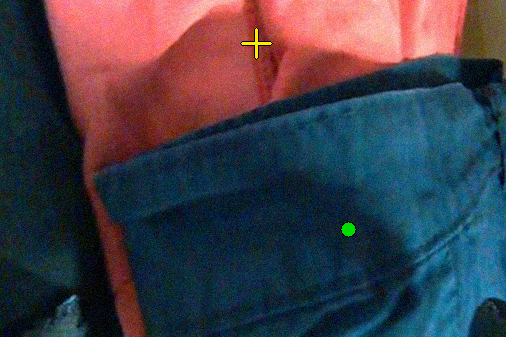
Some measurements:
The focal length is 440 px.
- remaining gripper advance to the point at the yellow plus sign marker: 4 cm
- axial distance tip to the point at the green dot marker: 1 cm
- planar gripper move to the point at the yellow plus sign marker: Left: 1 cm, then up: 5 cm
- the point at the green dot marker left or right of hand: Right
